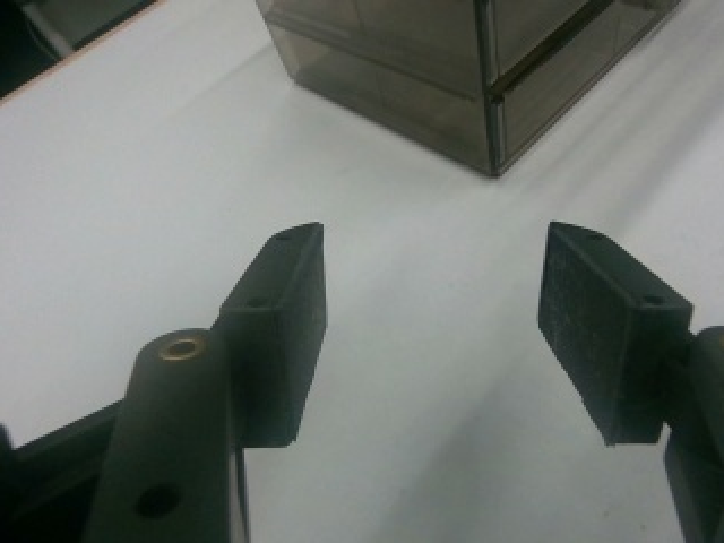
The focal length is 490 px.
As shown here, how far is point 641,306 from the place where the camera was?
0.071 meters

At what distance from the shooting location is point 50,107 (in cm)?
31.0

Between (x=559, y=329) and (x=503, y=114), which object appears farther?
(x=503, y=114)

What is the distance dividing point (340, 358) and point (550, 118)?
12.1cm

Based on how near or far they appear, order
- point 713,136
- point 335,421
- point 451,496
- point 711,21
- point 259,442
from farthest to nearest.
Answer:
1. point 711,21
2. point 713,136
3. point 335,421
4. point 451,496
5. point 259,442

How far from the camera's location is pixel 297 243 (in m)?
0.101

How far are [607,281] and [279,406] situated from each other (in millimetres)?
58

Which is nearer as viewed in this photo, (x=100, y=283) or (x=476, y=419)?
(x=476, y=419)

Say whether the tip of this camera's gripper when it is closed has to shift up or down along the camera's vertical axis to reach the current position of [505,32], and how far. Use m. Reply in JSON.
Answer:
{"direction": "up", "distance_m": 0.073}

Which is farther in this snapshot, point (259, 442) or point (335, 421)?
point (335, 421)

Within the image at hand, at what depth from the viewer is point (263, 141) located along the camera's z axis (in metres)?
0.234

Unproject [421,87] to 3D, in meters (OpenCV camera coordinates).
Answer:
(0.022, -0.066, 0.175)

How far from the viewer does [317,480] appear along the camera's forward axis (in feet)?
0.447

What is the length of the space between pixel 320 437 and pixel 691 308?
10.5 cm

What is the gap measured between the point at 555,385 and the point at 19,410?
7.02 inches

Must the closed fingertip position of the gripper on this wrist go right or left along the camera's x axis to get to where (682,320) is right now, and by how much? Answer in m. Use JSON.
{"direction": "right", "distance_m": 0.029}

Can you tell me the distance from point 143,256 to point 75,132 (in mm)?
124

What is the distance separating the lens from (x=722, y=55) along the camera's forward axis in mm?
189

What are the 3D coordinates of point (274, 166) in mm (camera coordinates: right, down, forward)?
(-38, -47, 221)

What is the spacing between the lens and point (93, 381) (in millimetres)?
177

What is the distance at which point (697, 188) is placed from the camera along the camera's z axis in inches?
6.15

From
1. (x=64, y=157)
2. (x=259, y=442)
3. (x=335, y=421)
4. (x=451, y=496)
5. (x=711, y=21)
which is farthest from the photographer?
(x=64, y=157)

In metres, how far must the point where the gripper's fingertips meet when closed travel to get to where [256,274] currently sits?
0.043

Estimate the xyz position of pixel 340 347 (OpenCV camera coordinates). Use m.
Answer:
(-0.007, 0.024, 0.159)

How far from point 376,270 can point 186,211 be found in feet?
0.316

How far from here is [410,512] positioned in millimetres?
125

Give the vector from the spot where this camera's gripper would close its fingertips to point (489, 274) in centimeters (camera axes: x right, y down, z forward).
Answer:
(2.3, -0.1, 4.9)
